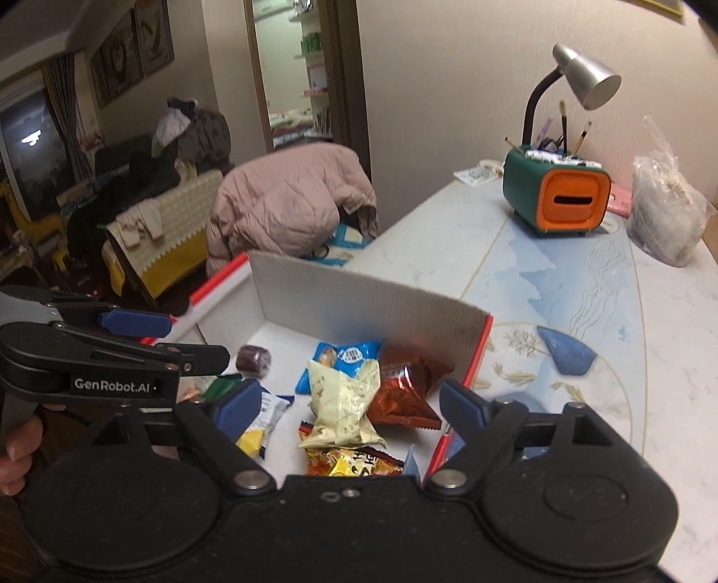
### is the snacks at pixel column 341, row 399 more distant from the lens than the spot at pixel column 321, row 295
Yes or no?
no

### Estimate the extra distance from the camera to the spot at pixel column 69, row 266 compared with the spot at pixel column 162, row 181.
680 millimeters farther.

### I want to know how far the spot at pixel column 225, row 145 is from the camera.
Looks like 1658 millimeters.

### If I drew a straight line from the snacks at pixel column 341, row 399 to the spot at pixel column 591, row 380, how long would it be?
The distance is about 295 millimeters.

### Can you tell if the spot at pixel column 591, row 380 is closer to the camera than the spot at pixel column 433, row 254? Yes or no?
yes

